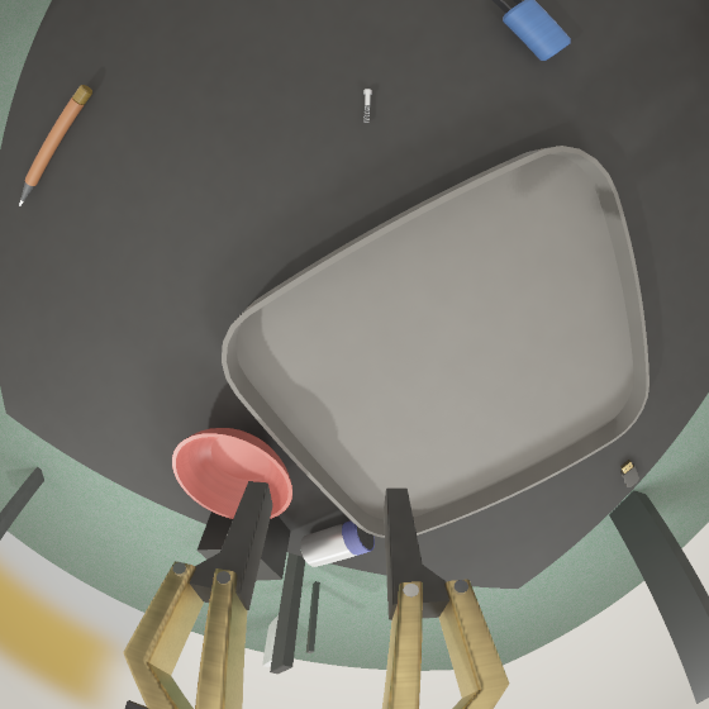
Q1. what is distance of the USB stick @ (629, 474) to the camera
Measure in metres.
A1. 0.271

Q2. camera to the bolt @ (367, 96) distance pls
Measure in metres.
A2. 0.150

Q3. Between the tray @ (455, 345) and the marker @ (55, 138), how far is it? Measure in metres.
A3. 0.312

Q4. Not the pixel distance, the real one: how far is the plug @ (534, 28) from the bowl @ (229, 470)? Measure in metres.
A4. 0.374

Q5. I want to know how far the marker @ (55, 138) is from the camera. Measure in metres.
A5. 0.142

